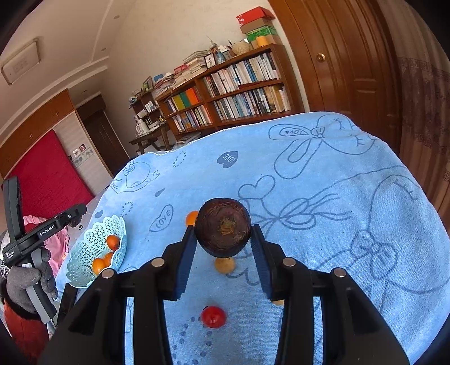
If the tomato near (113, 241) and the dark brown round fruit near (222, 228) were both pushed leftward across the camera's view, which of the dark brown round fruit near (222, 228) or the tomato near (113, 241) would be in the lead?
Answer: the tomato
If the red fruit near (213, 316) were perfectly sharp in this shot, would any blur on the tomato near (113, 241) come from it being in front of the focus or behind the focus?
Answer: behind the focus
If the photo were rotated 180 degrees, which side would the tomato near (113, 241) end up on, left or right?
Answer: right
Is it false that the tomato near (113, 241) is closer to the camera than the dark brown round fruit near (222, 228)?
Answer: yes
